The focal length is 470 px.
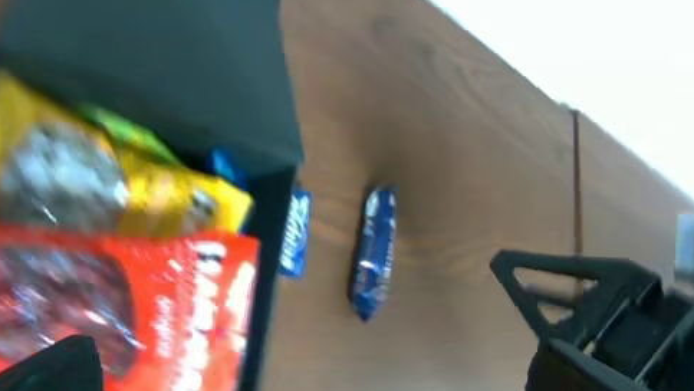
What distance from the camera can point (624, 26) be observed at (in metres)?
0.700

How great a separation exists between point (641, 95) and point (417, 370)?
0.694 meters

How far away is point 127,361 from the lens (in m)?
0.235

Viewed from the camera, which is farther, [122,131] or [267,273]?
[267,273]

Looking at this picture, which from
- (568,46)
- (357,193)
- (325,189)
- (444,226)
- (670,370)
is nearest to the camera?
(670,370)

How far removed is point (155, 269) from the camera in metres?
0.252

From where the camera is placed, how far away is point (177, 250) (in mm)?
258

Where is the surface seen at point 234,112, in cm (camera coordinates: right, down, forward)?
(-7.8, -5.7, 31.8)

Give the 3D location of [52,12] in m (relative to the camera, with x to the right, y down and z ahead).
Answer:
(-0.165, -0.103, 0.248)

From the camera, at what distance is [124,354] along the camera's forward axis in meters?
0.234

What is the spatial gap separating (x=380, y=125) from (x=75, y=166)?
0.347 meters

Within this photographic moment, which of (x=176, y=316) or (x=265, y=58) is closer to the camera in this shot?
(x=176, y=316)

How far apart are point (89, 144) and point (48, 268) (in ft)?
0.248

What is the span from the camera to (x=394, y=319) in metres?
0.519

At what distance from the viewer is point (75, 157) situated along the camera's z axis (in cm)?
24.9

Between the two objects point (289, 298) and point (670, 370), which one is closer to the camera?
point (670, 370)

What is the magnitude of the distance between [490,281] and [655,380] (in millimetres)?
427

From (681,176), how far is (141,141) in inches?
55.46

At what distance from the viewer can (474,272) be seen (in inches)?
25.16

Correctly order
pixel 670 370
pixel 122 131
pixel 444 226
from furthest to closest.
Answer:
pixel 444 226 → pixel 122 131 → pixel 670 370

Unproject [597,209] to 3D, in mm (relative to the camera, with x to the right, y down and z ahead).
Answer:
(494, 27, 964)

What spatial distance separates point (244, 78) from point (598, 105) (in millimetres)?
809

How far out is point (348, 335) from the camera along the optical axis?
0.469m
